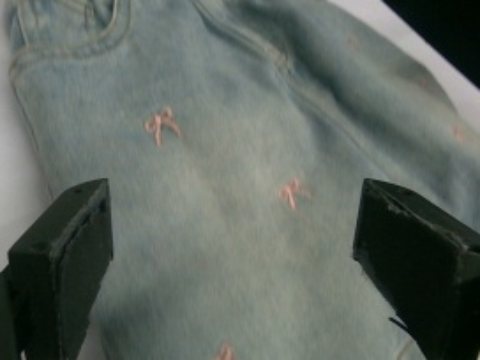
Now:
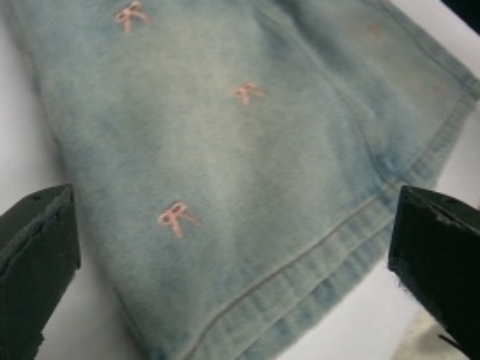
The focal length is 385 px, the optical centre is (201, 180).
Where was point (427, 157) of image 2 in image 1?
out of view
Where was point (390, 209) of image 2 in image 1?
out of view
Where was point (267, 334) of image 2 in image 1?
out of view
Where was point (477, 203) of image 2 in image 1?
out of view
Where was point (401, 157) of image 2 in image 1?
hidden
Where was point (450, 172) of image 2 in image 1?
out of view
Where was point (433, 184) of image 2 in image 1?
out of view
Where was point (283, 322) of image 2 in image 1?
out of view
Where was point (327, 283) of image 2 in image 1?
out of view
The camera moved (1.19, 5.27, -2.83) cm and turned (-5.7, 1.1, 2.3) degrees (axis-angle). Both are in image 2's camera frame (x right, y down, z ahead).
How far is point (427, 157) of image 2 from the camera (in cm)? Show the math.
Match in image 1: out of view, so can't triangulate
Estimated depth ≈ 27.9 cm
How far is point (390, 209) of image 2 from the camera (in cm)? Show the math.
Match in image 1: out of view, so can't triangulate
Estimated depth ≈ 23.3 cm
